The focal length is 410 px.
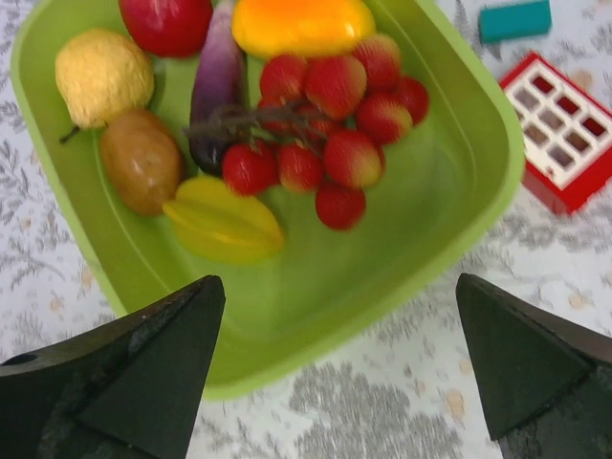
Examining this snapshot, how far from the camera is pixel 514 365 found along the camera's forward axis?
9.6cm

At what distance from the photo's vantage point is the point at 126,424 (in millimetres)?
87

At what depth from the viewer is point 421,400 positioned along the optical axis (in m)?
0.288

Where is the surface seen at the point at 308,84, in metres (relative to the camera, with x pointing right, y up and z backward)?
(0.002, 0.093, -0.267)

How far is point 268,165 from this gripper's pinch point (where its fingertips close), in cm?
15.4

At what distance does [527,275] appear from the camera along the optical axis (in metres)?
0.279

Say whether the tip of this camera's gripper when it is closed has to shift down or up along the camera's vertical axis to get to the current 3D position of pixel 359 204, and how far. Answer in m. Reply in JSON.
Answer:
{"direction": "up", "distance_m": 0.038}

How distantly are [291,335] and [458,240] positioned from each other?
6.07 inches

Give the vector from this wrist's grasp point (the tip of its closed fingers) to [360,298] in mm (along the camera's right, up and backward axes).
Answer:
(28, -31, -151)

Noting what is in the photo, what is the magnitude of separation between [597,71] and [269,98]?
9.50 inches

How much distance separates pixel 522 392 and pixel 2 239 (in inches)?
19.03

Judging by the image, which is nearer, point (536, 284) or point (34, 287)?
point (536, 284)

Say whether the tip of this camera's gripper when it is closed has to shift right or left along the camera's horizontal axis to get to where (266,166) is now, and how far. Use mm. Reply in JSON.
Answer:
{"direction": "left", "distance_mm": 38}

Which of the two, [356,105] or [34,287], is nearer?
[356,105]

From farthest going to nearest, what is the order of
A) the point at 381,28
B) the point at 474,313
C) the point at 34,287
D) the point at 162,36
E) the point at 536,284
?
1. the point at 34,287
2. the point at 162,36
3. the point at 381,28
4. the point at 536,284
5. the point at 474,313

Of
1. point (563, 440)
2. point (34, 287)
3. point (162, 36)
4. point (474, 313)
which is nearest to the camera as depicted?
point (563, 440)

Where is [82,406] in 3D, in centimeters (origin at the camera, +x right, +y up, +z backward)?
(-3.8, -3.1, -7.4)

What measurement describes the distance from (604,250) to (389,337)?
162 millimetres

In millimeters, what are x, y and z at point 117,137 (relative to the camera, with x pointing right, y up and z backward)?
(-144, 71, -330)

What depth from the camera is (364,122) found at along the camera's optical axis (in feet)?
0.872

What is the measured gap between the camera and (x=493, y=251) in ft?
0.947

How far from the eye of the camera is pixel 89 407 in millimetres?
76

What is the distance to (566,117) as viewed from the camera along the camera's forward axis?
25.9 cm

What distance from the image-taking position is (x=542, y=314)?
97mm

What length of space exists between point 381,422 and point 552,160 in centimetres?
21.7

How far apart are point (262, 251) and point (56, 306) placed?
223 mm

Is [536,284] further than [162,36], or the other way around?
[162,36]
